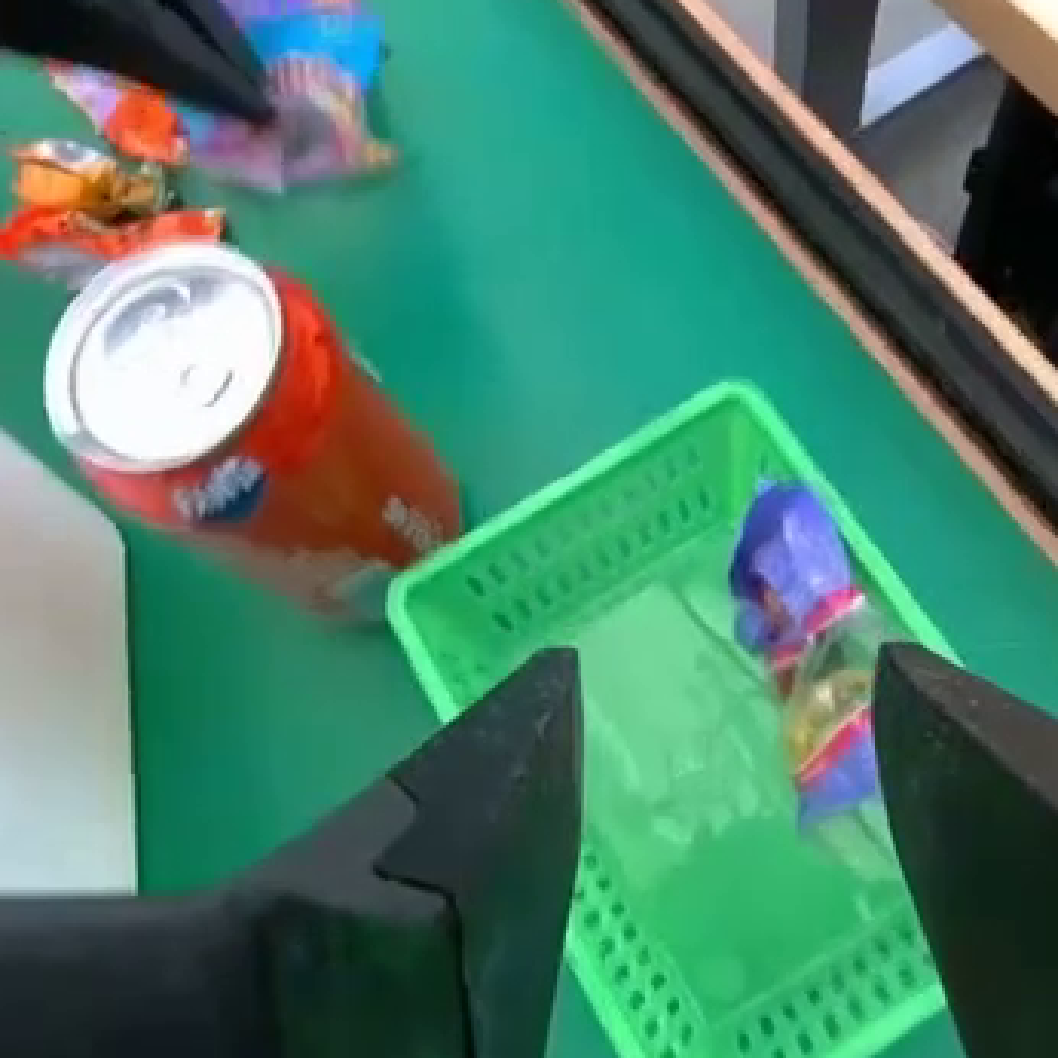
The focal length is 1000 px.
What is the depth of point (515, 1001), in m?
0.074
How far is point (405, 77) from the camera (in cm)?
39.1
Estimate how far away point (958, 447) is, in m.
0.311
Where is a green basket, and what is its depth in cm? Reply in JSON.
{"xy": [747, 955], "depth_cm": 26.9}
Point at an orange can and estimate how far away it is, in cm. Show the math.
Location: (240, 435)
Endpoints: (158, 524), (340, 342)
Apparent span = sqrt((340 - 158)^2 + (524 - 342)^2) = 257 px
True span: about 5.6 cm
Distance from the camera = focal length * true span / apparent span = 1000 * 5.6 / 257 = 21.8 cm
